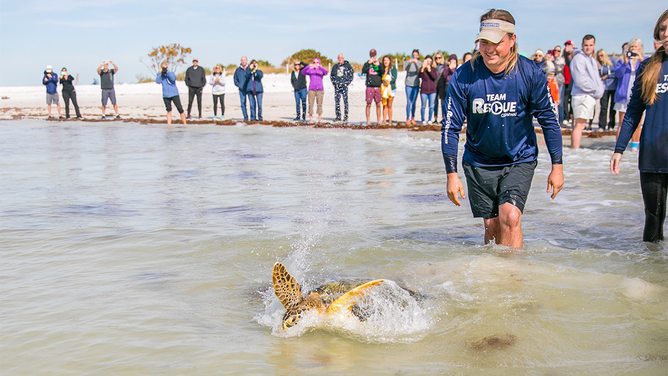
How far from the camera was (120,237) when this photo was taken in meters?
6.11

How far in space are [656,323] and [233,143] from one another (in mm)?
12677

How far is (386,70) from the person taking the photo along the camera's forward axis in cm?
1681

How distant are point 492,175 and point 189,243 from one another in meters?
3.02

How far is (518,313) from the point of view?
404cm

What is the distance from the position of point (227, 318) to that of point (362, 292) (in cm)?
96

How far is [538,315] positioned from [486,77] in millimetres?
1772

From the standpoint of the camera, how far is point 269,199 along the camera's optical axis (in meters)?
8.18

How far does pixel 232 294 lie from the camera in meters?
4.54

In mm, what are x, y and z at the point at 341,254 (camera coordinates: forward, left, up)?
(5582, -70, -621)

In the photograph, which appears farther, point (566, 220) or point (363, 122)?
point (363, 122)

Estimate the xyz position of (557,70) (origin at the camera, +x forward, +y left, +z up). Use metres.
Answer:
(15.87, -5.96, 3.13)

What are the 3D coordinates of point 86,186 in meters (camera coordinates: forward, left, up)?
(9.27, 3.86, 0.03)

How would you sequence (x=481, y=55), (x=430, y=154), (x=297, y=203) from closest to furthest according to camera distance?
(x=481, y=55) < (x=297, y=203) < (x=430, y=154)

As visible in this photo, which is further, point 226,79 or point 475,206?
point 226,79

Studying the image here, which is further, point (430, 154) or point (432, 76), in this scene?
point (432, 76)

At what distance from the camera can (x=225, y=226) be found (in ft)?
21.7

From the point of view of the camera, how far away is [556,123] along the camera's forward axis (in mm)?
4652

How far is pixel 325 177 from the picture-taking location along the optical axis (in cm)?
1002

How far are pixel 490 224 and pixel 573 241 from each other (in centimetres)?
135

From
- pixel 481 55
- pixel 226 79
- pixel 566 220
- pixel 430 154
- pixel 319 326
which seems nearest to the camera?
pixel 319 326

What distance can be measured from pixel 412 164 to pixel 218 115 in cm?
1527

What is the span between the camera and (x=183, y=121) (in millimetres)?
20031
